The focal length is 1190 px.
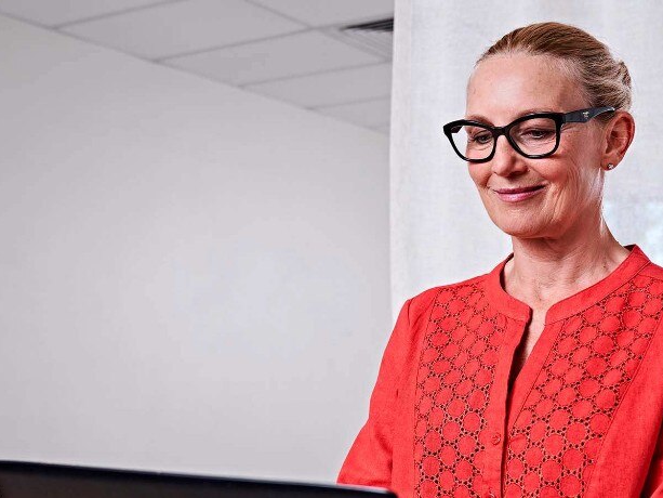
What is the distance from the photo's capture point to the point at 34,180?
5.14 meters

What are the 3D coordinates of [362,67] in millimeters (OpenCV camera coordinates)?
(156, -897, 5896)

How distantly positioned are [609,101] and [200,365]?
4951 mm

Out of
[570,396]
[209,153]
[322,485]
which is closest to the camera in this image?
[322,485]

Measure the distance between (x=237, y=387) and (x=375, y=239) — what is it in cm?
177

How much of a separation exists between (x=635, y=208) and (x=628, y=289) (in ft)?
3.67

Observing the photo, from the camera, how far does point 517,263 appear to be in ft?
4.28

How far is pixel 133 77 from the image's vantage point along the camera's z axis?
5.66 metres

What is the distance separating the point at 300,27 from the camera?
16.9ft

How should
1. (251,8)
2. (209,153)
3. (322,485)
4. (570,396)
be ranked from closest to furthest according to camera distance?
(322,485)
(570,396)
(251,8)
(209,153)

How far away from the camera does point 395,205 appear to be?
2.67 metres

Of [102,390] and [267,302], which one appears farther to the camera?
[267,302]

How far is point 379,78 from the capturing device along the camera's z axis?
6156 mm

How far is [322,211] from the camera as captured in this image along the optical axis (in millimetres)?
7144

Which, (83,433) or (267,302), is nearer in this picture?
(83,433)

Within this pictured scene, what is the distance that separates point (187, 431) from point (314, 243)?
162 cm

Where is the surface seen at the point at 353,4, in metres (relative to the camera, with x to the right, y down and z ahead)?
(0.09, -0.98, 4.79)

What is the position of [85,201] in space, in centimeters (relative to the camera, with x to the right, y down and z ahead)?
(-110, -21, 538)

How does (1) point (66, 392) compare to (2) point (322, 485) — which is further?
(1) point (66, 392)

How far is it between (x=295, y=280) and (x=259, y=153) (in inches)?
32.1

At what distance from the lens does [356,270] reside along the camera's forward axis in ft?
24.6

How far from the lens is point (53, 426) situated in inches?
202

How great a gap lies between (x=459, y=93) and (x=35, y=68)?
9.92ft
